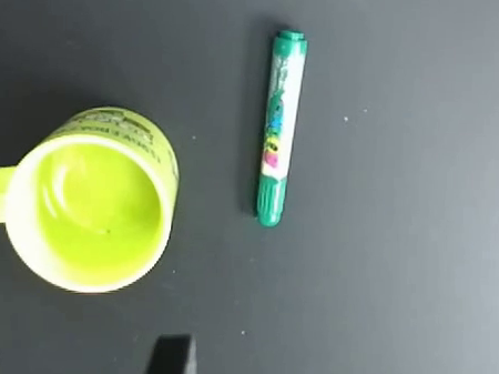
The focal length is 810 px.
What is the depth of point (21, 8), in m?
0.479
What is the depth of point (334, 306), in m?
0.554
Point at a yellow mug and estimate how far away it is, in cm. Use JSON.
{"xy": [80, 203], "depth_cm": 51.6}
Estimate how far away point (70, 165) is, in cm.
50.6
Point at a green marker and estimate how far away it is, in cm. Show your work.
Pixel: (287, 50)
Edge pixels: (271, 225), (291, 31)
Apparent size = √((291 - 271)² + (225 - 31)²) = 195 px
Actual size ≈ 11.9 cm
Depth = focal length × actual size / apparent size = 810 × 11.9 / 195 = 49.4 cm
